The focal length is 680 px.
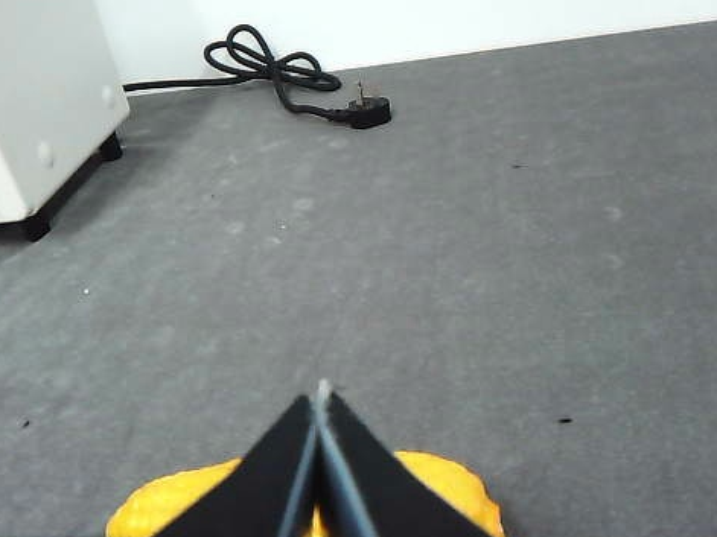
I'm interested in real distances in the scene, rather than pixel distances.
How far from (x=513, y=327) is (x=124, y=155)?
1.394 feet

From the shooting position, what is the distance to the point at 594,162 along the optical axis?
475 mm

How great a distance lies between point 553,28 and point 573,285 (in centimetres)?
44.1

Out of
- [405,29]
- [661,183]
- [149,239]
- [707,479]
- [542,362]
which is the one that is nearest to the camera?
[707,479]

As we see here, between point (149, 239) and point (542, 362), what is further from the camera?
point (149, 239)

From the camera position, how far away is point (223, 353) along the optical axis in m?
0.350

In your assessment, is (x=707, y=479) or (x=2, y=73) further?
(x=2, y=73)

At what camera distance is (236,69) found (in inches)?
28.59

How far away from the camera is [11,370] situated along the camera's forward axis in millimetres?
362

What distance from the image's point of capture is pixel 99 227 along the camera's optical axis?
499mm

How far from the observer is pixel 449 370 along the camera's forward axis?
31.8cm

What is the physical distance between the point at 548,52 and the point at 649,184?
11.76 inches

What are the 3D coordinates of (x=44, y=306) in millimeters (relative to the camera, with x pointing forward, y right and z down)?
(413, -193, 23)

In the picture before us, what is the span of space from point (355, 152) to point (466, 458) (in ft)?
1.080

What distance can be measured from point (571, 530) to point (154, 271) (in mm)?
293

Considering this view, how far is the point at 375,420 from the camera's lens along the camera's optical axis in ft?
0.972

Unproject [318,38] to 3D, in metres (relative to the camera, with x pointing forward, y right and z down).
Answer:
(0.732, -0.042, -0.244)

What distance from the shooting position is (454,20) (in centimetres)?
71.5

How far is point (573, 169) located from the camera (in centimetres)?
47.1

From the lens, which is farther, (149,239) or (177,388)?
(149,239)

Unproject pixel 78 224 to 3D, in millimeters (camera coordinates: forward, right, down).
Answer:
(506, -210, -33)

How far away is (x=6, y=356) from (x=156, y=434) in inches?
5.00

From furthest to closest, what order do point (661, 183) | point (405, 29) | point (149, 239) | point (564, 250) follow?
point (405, 29)
point (149, 239)
point (661, 183)
point (564, 250)
